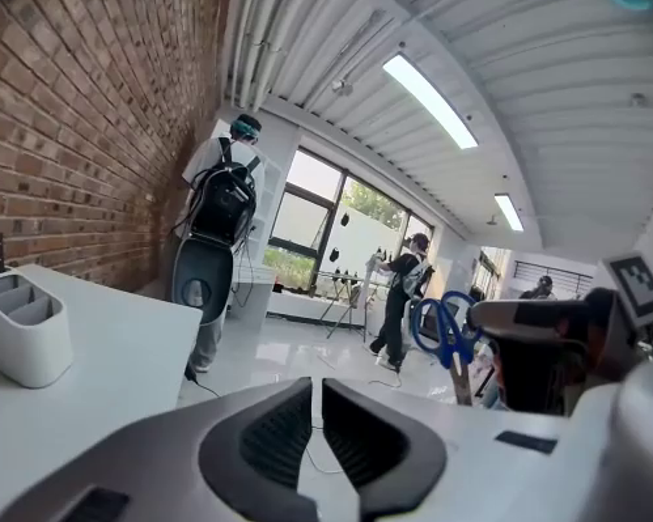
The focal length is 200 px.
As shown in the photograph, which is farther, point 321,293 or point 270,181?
point 321,293

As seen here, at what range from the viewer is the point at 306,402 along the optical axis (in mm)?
87

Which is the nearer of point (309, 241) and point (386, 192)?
point (309, 241)

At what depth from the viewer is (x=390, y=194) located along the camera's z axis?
3.73 m

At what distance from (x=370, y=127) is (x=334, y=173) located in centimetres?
94.4

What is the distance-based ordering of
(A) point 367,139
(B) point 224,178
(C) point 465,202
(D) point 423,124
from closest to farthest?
(B) point 224,178 < (D) point 423,124 < (A) point 367,139 < (C) point 465,202

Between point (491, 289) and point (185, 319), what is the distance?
19.896ft

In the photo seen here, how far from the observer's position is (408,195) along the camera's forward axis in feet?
12.03

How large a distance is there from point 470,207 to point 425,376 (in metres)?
3.35

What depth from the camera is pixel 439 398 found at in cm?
169.4

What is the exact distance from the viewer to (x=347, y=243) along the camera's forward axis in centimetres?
351.7

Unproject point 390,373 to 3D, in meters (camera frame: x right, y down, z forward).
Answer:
(0.767, 1.302, 2.042)

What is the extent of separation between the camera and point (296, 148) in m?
2.61

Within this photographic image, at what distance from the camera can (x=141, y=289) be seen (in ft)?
4.15

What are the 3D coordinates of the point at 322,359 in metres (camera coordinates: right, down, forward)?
(-0.035, 1.056, 1.965)

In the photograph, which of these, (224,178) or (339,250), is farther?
(339,250)

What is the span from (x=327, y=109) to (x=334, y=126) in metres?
0.34

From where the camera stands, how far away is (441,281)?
3.88m

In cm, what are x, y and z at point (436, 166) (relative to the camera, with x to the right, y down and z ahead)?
(175.3, -153.1, 285.1)

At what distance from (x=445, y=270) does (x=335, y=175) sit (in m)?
2.92

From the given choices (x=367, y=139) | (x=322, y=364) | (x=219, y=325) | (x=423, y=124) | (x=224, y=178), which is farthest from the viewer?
(x=367, y=139)

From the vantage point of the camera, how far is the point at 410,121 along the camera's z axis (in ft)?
7.05

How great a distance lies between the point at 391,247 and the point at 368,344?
82.17 inches
